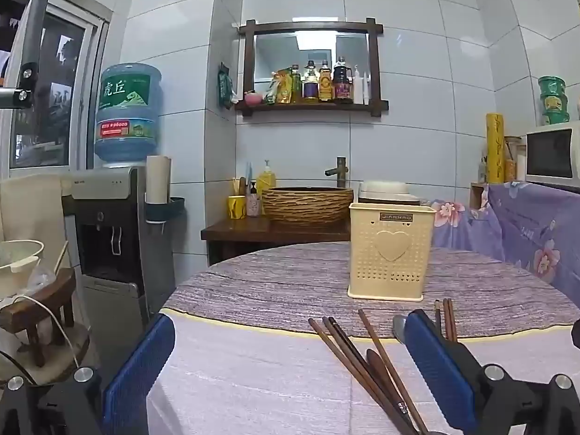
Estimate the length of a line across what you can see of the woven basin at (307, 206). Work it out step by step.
Physical size: about 13.9 cm
Edges: (307, 187), (307, 225)
Apparent size = 225 - 187 = 38 px
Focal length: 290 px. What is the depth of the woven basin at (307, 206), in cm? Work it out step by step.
Depth = focal length * physical size / apparent size = 290 * 13.9 / 38 = 106.1 cm
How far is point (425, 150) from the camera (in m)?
1.33
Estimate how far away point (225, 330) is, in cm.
36.7
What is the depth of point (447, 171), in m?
1.33
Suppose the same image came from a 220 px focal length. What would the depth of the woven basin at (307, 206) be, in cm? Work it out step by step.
Depth = focal length * physical size / apparent size = 220 * 13.9 / 38 = 80.5 cm
